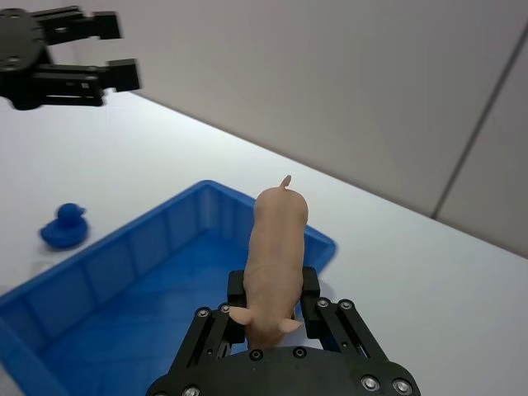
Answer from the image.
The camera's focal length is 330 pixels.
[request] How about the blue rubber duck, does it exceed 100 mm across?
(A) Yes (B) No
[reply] (B) No
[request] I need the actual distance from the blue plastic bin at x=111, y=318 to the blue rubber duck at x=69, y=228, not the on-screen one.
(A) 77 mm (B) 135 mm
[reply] (B) 135 mm
